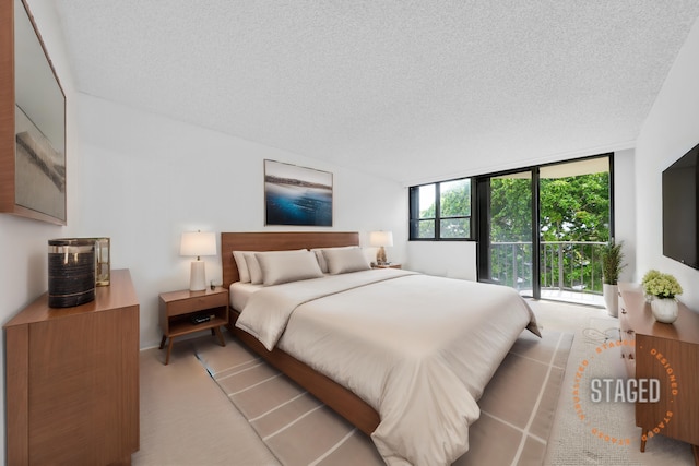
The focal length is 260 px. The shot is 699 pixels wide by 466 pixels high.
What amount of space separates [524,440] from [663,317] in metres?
1.08

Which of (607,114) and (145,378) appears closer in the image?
(145,378)

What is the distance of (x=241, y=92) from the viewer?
221 centimetres

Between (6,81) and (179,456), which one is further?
(179,456)

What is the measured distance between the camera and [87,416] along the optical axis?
107cm

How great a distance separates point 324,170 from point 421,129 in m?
1.73

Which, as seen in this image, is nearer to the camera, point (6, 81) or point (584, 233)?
point (6, 81)

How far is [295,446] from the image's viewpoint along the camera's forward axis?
1386 mm

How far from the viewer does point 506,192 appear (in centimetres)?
458

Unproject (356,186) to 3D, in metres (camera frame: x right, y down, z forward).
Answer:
(0.13, -0.86, 4.70)

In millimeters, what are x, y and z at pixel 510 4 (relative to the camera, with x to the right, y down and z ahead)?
(851, -1206, 1350)

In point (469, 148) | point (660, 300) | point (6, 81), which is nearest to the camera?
point (6, 81)

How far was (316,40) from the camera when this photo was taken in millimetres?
1626

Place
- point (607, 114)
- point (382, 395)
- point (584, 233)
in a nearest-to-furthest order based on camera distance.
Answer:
point (382, 395) < point (607, 114) < point (584, 233)

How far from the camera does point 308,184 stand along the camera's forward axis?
3896mm

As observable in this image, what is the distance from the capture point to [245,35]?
5.22 feet

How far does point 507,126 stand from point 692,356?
7.74 feet

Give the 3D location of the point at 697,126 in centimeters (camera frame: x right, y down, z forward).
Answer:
(206, -63, 151)

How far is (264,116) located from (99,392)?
2442 millimetres

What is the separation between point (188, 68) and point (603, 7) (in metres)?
2.60

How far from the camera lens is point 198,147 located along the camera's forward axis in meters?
2.87

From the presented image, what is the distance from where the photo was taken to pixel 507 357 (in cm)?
231

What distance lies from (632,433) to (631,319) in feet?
2.12
